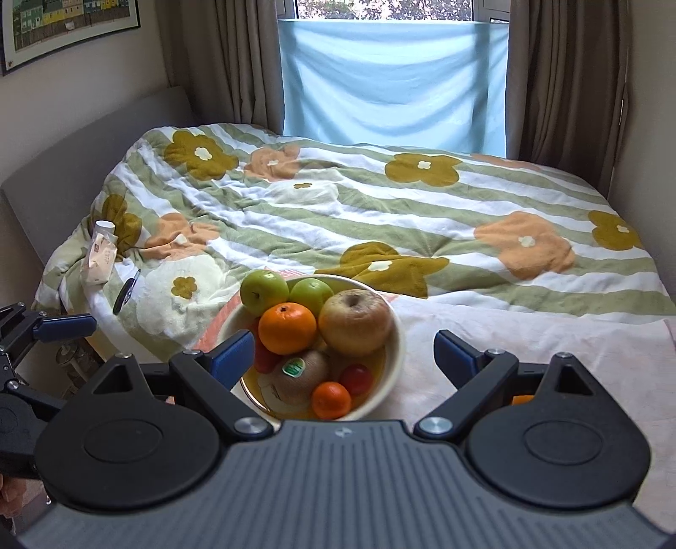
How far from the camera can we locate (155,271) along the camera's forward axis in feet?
2.373

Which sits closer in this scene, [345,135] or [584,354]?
[584,354]

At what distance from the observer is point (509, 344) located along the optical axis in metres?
0.313

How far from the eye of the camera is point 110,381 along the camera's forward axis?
0.221ft

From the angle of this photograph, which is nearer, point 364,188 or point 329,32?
point 364,188

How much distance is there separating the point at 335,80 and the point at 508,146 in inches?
35.03

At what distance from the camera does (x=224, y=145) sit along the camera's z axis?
1.249 meters

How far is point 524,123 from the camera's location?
3.737ft

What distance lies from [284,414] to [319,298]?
129 millimetres

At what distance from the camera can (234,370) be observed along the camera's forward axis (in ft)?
0.354

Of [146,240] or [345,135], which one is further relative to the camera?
[345,135]

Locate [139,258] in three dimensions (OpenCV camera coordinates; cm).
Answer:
(-61.0, -0.2, 81.0)

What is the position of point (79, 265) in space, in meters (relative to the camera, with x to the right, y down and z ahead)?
(-0.859, 0.021, 0.767)

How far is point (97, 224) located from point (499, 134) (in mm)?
1717

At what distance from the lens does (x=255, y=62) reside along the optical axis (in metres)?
1.251

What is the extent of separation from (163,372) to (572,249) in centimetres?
90.8

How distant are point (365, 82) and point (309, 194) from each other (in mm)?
769

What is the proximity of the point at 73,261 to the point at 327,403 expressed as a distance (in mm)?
1041

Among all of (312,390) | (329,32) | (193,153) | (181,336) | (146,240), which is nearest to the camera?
(312,390)

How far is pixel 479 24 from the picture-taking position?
1002 millimetres

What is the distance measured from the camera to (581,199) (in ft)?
2.874

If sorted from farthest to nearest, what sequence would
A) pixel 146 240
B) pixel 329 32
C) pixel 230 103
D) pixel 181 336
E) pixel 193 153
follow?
pixel 230 103 → pixel 329 32 → pixel 193 153 → pixel 146 240 → pixel 181 336

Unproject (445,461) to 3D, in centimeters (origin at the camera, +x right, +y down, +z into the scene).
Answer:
(1.9, 3.6, 4.6)
